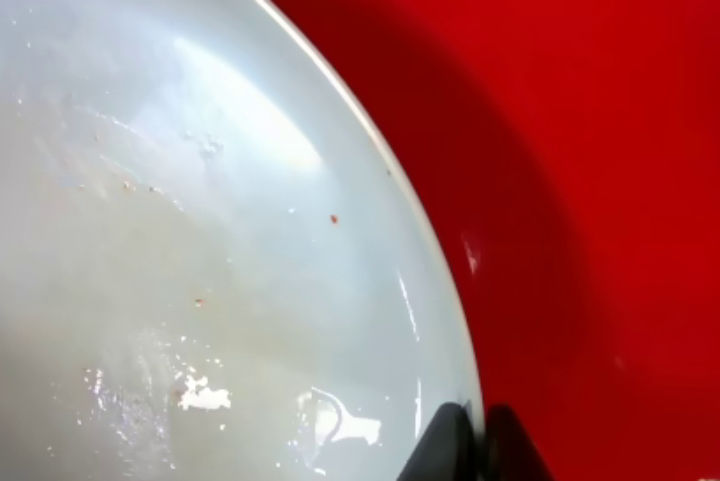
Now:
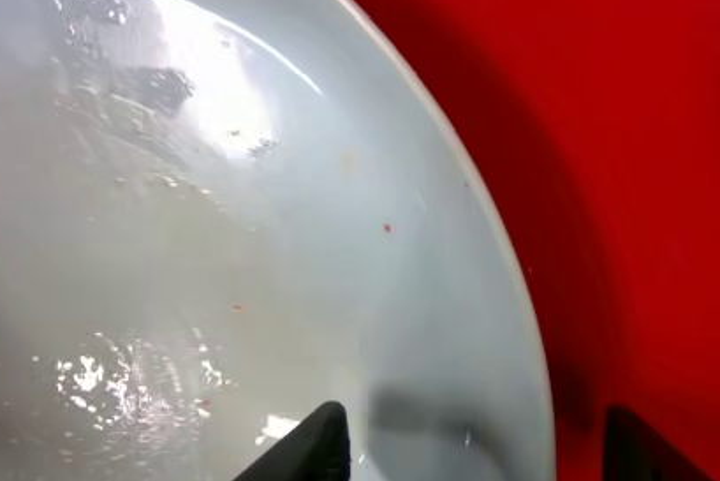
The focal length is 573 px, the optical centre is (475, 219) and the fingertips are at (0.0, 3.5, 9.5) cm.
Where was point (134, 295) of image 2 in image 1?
[104, 296]
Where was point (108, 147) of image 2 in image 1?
[68, 154]
